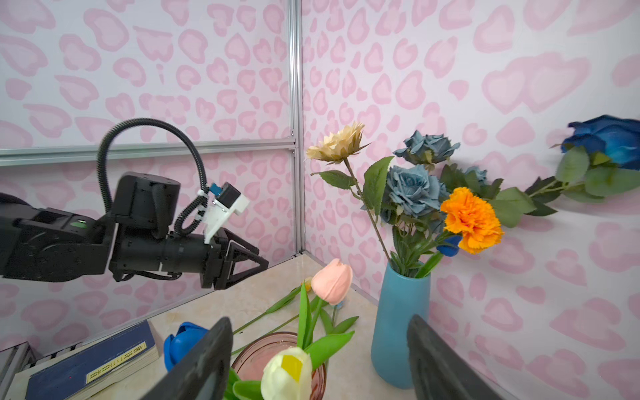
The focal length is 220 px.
Query: Tell me how far into the scene the spot at pixel (204, 305) sits, measured from the camera. (in cm)
Result: 61.0
Query: Measure the spot at pixel (204, 305) to the spot at pixel (571, 310), straight line. (in cm)
Result: 75.8
Query: Depth to the spot at pixel (513, 52), please. (in cm)
Result: 35.3
Query: how far apart the spot at pixel (580, 190) and the spot at pixel (513, 52)
(in cm)
Result: 22.0
Query: need distance the spot at pixel (571, 367) to the spot at pixel (402, 190)
(in cm)
Result: 38.0
Query: Can you tell me whether the spot at pixel (571, 367) or the spot at pixel (580, 190) is closer to the camera?
Result: spot at pixel (580, 190)
